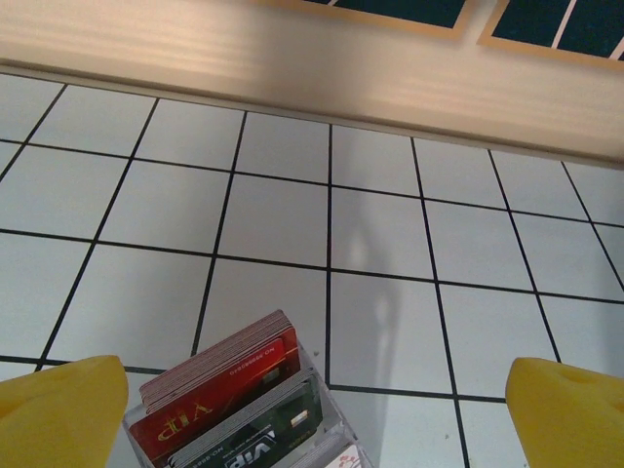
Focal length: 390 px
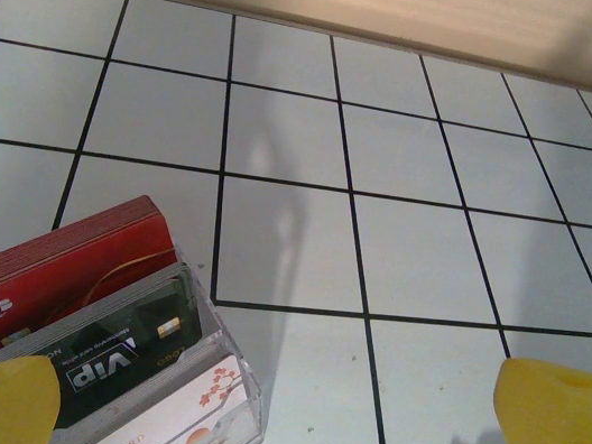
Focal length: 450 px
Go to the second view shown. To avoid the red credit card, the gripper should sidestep right.
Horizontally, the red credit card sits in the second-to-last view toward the left.
